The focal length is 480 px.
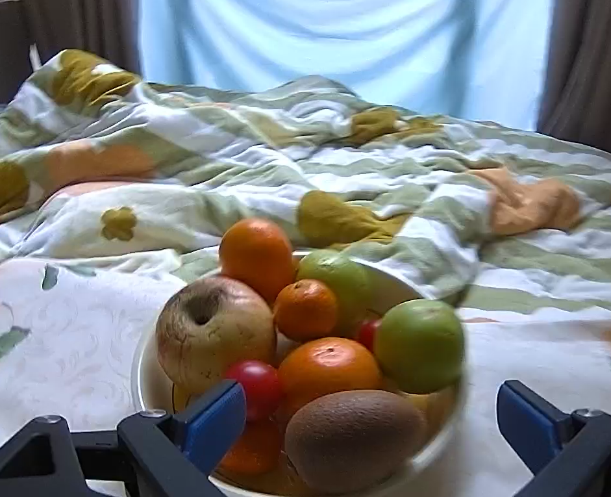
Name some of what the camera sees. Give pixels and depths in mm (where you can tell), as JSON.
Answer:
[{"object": "kiwi", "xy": [354, 438], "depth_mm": 190}, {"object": "green apple", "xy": [419, 344], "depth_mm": 241}, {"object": "wrinkled brown apple", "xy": [215, 331], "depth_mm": 246}, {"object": "red tomato", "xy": [253, 386]}]

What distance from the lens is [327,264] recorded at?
0.311 metres

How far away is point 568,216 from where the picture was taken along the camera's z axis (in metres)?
0.774

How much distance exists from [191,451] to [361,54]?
144.3 centimetres

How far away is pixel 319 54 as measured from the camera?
4.627 feet

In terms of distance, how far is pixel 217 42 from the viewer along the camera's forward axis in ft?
4.813

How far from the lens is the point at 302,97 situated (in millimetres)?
1178

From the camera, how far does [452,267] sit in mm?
630

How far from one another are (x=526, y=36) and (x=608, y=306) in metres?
0.999

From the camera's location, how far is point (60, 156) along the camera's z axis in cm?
86.6

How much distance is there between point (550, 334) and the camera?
1.097ft

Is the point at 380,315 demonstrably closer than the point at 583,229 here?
Yes

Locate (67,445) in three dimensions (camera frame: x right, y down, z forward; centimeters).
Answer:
(-4.6, 3.6, 7.8)

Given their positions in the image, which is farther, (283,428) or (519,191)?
(519,191)

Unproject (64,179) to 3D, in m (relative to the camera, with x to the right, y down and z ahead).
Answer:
(-0.478, -0.138, 0.866)

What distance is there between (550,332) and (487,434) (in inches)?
4.92

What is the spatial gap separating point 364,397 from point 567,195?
760 millimetres

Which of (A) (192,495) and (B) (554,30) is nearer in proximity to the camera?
(A) (192,495)
